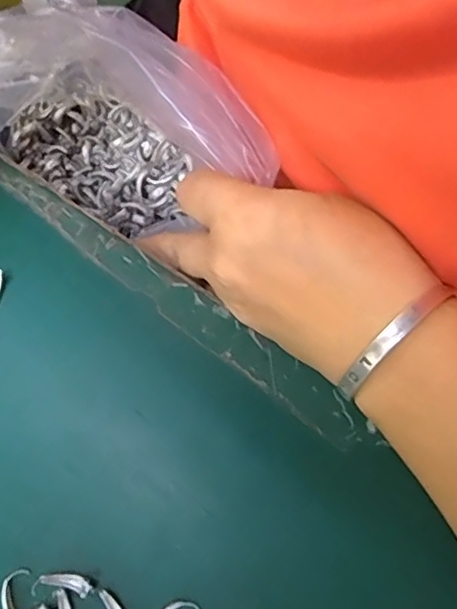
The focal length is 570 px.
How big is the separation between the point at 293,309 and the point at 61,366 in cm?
10.5

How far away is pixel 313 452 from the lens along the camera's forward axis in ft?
0.771

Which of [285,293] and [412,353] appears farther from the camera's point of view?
[285,293]

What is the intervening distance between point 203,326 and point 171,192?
0.424 feet

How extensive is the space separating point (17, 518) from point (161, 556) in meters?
0.060

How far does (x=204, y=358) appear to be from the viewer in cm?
24.6

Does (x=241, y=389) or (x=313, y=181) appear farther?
(x=313, y=181)

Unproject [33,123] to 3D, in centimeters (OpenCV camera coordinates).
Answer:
(-12.9, -12.0, 37.6)

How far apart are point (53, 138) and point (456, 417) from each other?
0.310 metres

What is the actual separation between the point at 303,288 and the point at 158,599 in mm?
132

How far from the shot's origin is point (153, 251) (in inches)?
10.81

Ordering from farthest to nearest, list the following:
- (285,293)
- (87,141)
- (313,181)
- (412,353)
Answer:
(87,141)
(313,181)
(285,293)
(412,353)

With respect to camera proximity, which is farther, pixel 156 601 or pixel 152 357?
pixel 152 357

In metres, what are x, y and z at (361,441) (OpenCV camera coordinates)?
(0.056, 0.057, 0.236)

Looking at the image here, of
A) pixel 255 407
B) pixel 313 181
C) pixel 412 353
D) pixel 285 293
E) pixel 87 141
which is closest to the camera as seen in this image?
pixel 412 353

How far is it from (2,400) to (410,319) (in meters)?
0.168

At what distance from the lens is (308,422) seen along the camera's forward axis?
238 millimetres

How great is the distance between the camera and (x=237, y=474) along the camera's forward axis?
0.231 meters

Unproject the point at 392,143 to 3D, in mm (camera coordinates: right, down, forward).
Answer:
(57, -56, 200)

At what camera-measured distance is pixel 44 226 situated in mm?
259

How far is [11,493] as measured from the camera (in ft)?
0.744

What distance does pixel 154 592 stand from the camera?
217 millimetres

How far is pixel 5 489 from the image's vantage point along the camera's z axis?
227mm
